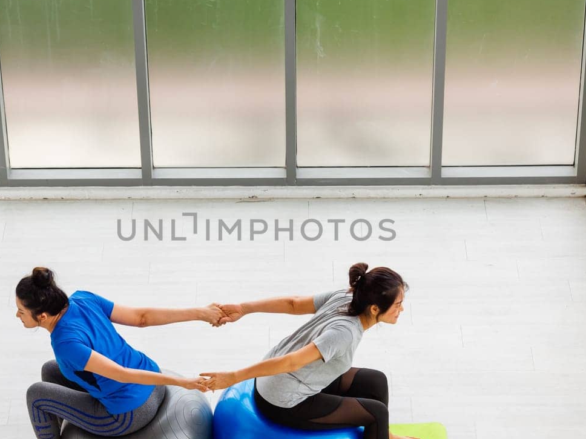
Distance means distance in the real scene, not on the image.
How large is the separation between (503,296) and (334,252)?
95cm

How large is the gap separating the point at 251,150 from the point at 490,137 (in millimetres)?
1400

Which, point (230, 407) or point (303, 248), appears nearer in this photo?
point (230, 407)

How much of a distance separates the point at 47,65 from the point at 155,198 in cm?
99

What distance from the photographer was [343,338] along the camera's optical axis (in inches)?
155

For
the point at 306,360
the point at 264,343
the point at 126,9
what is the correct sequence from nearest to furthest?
the point at 306,360 → the point at 264,343 → the point at 126,9

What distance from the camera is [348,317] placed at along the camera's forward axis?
398cm

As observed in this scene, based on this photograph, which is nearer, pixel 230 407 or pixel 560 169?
pixel 230 407

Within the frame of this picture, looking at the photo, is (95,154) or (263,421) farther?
(95,154)

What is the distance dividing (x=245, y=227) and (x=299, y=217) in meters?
0.33

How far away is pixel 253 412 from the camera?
4.20 m

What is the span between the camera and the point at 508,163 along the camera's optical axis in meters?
6.64

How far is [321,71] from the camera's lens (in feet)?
21.0

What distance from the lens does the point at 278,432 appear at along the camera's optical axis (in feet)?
13.5

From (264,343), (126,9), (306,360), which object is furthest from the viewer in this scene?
(126,9)

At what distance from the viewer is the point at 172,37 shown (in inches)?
249

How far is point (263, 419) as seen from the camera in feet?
13.7

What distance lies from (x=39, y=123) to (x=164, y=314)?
264 centimetres

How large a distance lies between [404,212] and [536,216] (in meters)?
0.74

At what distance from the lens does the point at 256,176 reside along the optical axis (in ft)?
21.7

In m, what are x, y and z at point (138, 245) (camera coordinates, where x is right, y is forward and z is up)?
(-0.85, 6.13, -0.15)

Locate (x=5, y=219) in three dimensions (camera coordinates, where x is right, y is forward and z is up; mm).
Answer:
(-1650, 6357, -2)

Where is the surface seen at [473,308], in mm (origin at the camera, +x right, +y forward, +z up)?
(892, 5563, -440)
